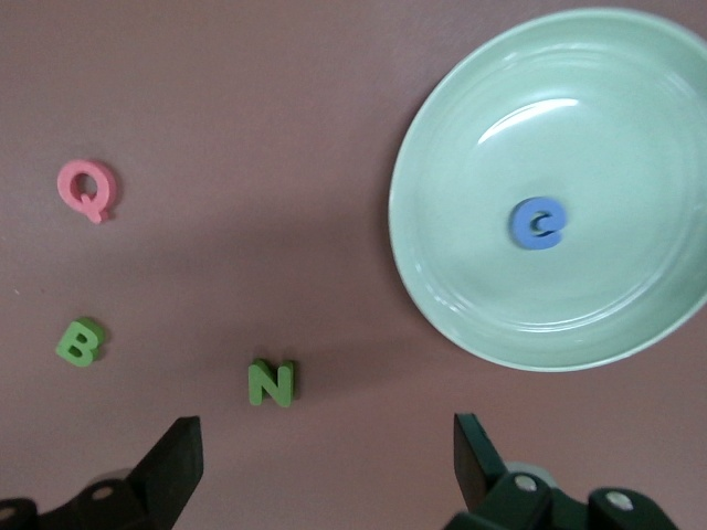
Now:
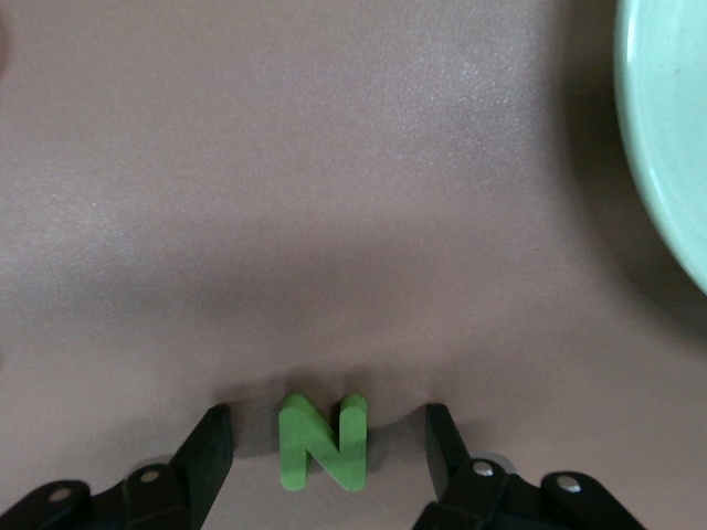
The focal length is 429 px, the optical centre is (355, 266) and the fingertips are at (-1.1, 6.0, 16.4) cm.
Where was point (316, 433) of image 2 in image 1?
[266, 378]
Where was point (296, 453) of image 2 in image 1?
[256, 387]
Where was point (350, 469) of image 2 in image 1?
[283, 396]
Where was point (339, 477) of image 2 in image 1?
[278, 400]
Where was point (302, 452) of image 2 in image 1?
[259, 386]
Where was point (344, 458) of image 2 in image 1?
[280, 391]
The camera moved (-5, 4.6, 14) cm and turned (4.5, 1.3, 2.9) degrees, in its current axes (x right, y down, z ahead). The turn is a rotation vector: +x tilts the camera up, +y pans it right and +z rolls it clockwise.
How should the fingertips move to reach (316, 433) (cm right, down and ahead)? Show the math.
Same point in image 1: (266, 378)
Lens distortion: small
Corrected for the turn = (266, 378) rotated by (-4.5, -1.3, -2.9) degrees = (260, 420)
Disparity in x = 260 - 316 = -56 px
Pixels from centre = 260 - 355 = -95 px
Depth = (focal length * move right - pixels from centre * move ahead) / disparity = (429 * (-5) - (-95) * 14) / (-56) = (-2145 - (-1330)) / (-56) = -815 / (-56) = 14.6 cm
Right of the camera = (x - centre x) * depth / focal length = (316 - 355) * 14.6 / 429 = -1.3 cm
Down from the camera = (y - centre y) * depth / focal length = (433 - 266) * 14.6 / 429 = 5.7 cm
From the fingertips = (right, down, depth) - fingertips = (-1.3, 5.7, 14.6) - (-1.1, 6.0, 16.4) = (-0.2, -0.3, -1.8) cm
Is that point where the fingertips would close? yes
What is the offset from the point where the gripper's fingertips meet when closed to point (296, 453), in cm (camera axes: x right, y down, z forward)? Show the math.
Same point in image 1: (256, 387)
Lens distortion: small
Corrected for the turn = (256, 387) rotated by (-4.5, -1.3, -2.9) degrees = (250, 430)
Disparity in x = 250 - 296 = -46 px
Pixels from centre = 250 - 355 = -105 px
Depth = (focal length * move right - pixels from centre * move ahead) / disparity = (429 * (-5) - (-105) * 14) / (-46) = (-2145 - (-1470)) / (-46) = -675 / (-46) = 14.7 cm
Right of the camera = (x - centre x) * depth / focal length = (296 - 355) * 14.7 / 429 = -2.0 cm
Down from the camera = (y - centre y) * depth / focal length = (453 - 266) * 14.7 / 429 = 6.4 cm
From the fingertips = (right, down, depth) - fingertips = (-2.0, 6.4, 14.7) - (-1.1, 6.0, 16.4) = (-0.9, 0.4, -1.7) cm
Is that point where the fingertips would close? yes
